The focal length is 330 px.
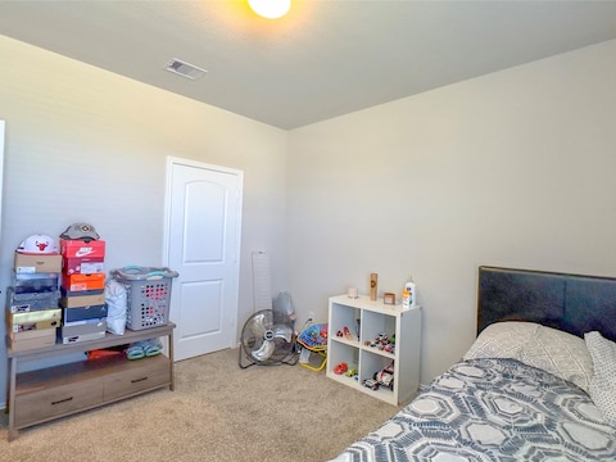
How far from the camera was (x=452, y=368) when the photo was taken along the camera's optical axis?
1.98 metres

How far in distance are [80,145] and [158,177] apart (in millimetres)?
648

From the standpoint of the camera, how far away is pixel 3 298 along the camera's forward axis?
2451mm

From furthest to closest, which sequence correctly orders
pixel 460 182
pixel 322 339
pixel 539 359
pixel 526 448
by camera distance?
pixel 322 339 > pixel 460 182 > pixel 539 359 > pixel 526 448

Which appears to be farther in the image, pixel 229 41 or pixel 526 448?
pixel 229 41

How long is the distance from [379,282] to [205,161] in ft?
7.17

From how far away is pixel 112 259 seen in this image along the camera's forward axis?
9.66ft

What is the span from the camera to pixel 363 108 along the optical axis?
3383mm

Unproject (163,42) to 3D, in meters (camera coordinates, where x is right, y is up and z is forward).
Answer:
(-1.01, 1.32, 2.37)

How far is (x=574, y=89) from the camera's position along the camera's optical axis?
2181 mm

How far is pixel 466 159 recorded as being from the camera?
267 centimetres

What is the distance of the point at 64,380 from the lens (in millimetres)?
2366

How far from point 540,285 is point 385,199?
147 cm

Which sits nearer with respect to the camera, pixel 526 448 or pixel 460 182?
pixel 526 448

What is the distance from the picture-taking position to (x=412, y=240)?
9.82 feet

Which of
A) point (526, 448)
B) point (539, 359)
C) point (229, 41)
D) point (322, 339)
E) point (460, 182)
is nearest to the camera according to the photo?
point (526, 448)

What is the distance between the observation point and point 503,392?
5.40 ft

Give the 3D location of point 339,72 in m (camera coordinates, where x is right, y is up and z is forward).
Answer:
(0.26, 1.27, 2.65)

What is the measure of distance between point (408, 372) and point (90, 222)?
292 centimetres

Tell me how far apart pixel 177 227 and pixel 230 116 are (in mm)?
1363

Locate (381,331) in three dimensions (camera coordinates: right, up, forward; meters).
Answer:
(0.69, -0.93, 3.04)

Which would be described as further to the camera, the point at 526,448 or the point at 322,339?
the point at 322,339

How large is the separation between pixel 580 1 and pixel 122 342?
3.64 meters
